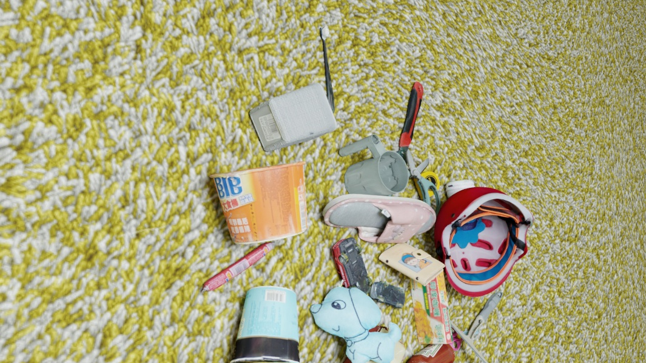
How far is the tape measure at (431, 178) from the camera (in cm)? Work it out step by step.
Edges: (423, 171), (432, 195)
Physical size across the line of sight: about 5.7 cm
Apparent size = sqrt((432 - 423)^2 + (195 - 171)^2) = 26 px
Focal length: about 560 px
Distance = focal length * physical size / apparent size = 560 * 5.7 / 26 = 122.8 cm
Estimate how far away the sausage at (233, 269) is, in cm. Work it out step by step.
Edges: (201, 291), (274, 243)
Physical size across the line of sight: about 14.2 cm
Apparent size = sqrt((274 - 201)^2 + (291 - 243)^2) = 87 px
Distance = focal length * physical size / apparent size = 560 * 14.2 / 87 = 91.4 cm
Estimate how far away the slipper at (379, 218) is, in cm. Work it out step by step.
Edges: (322, 213), (435, 221)
Physical size across the line of sight: about 22.2 cm
Apparent size = sqrt((435 - 322)^2 + (221 - 213)^2) = 113 px
Distance = focal length * physical size / apparent size = 560 * 22.2 / 113 = 110.0 cm
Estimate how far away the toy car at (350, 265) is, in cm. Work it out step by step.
Edges: (348, 237), (366, 293)
Physical size across the line of sight: about 11.0 cm
Apparent size = sqrt((366 - 348)^2 + (293 - 237)^2) = 59 px
Distance = focal length * physical size / apparent size = 560 * 11.0 / 59 = 104.4 cm
